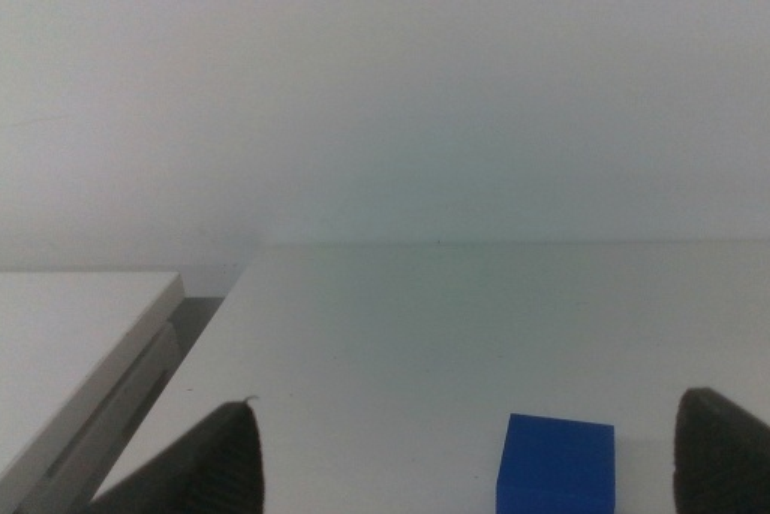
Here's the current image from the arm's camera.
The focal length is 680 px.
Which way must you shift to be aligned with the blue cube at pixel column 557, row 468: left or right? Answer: right
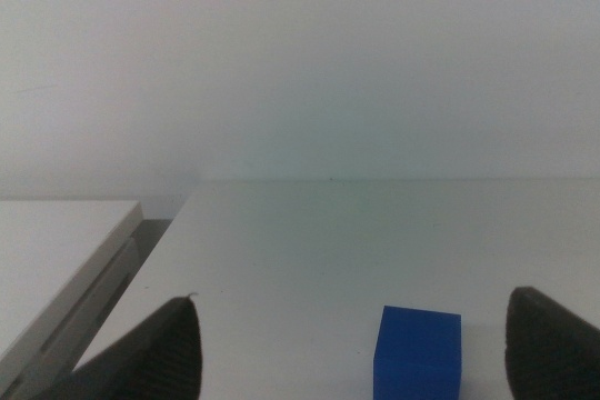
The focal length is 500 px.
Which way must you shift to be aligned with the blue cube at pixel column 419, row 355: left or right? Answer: right
